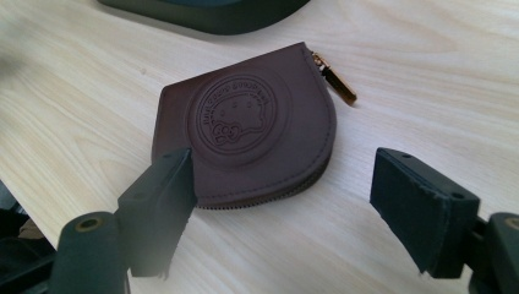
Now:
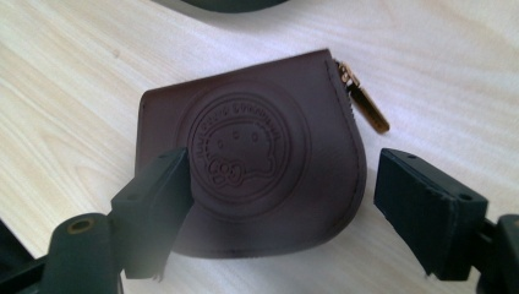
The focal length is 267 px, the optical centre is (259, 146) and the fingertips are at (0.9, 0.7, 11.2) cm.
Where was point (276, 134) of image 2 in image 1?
[266, 100]
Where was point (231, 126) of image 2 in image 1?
[231, 99]
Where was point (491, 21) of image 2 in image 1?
[425, 21]
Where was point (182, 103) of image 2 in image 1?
[194, 88]
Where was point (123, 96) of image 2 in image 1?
[146, 101]
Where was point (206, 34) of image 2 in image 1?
[214, 51]
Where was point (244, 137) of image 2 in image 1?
[240, 106]
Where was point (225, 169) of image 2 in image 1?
[226, 130]
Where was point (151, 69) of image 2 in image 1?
[170, 79]
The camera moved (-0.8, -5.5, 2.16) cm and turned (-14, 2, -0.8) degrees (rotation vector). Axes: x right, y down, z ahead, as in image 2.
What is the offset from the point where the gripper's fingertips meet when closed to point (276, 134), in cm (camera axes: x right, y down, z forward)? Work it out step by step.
In image 1: (266, 100)
Lens distortion: small
Without the rotation = (266, 100) rotated by (14, -2, 0.8) degrees = (258, 28)
Parallax in y = 28 - 134 = -106 px
Pixels from centre = 28 - 146 = -118 px
Depth = (focal length · move down - pixels from centre · move ahead) / parallax = (267 · (-5.5) - (-118) · 2.16) / (-106) = (-1468.5 - (-254.88)) / (-106) = -1213.62 / (-106) = 11.4 cm
Right of the camera = (x - centre x) · depth / focal length = (276 - 259) · 11.4 / 267 = 0.7 cm
Down from the camera = (y - centre y) · depth / focal length = (134 - 146) · 11.4 / 267 = -0.5 cm
From the fingertips = (right, down, depth) - fingertips = (0.7, -0.5, 11.4) - (0.9, 0.7, 11.2) = (-0.2, -1.2, 0.2) cm
Between the fingers? maybe
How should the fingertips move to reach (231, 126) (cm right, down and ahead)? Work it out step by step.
In image 1: (231, 99)
Lens distortion: small
Without the rotation = (231, 99) rotated by (14, -2, 0.8) degrees = (220, 26)
Parallax in y = 26 - 126 = -100 px
Pixels from centre = 26 - 146 = -120 px
Depth = (focal length · move down - pixels from centre · move ahead) / parallax = (267 · (-5.5) - (-120) · 2.16) / (-100) = (-1468.5 - (-259.2)) / (-100) = -1209.3 / (-100) = 12.1 cm
Right of the camera = (x - centre x) · depth / focal length = (231 - 259) · 12.1 / 267 = -1.3 cm
Down from the camera = (y - centre y) · depth / focal length = (126 - 146) · 12.1 / 267 = -0.9 cm
From the fingertips = (right, down, depth) - fingertips = (-1.3, -0.9, 12.1) - (0.9, 0.7, 11.2) = (-2.2, -1.6, 0.9) cm
Between the fingers? maybe
